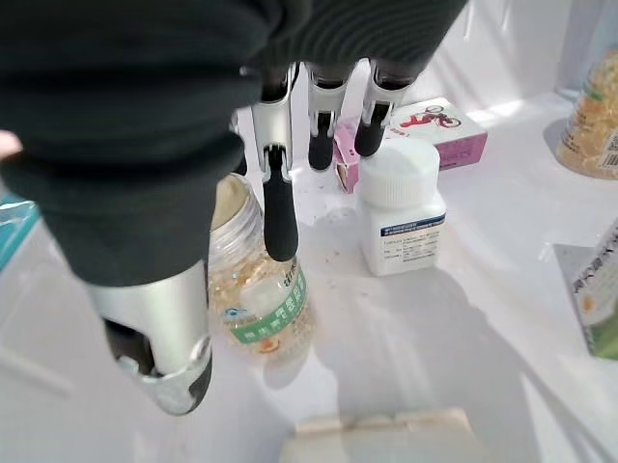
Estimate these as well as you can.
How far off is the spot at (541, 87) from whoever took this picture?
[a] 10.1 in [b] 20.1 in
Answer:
[a]
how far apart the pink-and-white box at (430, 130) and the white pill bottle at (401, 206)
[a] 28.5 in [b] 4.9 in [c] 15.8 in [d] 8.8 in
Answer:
[b]
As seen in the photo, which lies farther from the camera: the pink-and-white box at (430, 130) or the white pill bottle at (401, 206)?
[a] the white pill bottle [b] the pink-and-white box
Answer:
[b]
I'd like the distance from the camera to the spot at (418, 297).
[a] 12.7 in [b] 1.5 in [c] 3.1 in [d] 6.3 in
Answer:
[d]
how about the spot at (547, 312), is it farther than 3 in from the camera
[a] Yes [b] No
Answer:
[a]
